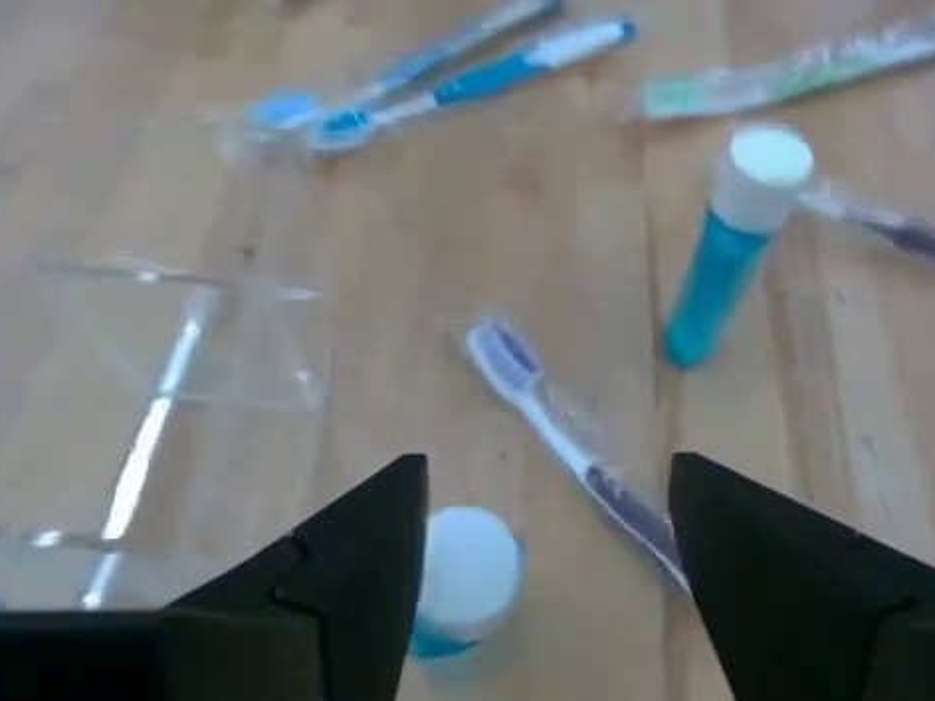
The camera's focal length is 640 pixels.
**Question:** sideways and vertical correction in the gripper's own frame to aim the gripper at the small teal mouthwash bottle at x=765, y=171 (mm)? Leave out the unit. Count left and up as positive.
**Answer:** -64, 45

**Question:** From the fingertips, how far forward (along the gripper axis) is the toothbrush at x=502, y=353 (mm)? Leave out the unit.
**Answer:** 120

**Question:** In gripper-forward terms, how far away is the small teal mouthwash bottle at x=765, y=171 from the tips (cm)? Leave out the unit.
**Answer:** 8.1

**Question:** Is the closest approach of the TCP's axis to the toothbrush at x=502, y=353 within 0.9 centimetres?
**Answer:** no

